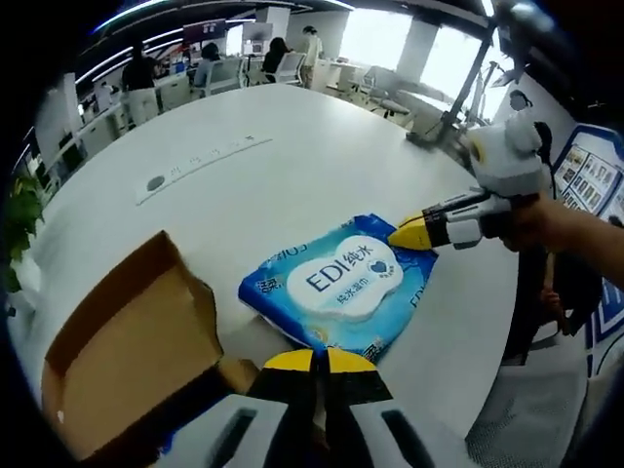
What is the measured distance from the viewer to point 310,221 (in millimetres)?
258

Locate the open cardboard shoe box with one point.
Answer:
[132,361]

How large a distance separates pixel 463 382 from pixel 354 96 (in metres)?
4.154

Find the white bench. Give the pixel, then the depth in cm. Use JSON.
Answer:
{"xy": [253, 195], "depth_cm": 27.0}

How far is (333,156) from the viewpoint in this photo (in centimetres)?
35.6

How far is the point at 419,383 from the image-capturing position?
166 millimetres

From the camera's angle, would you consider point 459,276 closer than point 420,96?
Yes

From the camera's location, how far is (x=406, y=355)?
0.183m

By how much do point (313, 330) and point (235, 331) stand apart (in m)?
0.095

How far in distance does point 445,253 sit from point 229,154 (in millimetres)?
404

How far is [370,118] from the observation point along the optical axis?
0.540 meters

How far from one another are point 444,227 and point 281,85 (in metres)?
0.992

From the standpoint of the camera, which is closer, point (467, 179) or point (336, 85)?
point (467, 179)

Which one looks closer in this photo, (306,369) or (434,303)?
(306,369)

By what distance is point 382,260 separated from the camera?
18.3cm

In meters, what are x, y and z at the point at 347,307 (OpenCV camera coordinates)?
(0.018, 0.037, 0.138)

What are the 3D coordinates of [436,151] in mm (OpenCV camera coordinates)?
(347, -312, 496)

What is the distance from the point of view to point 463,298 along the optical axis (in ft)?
0.756

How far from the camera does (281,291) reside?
0.451ft
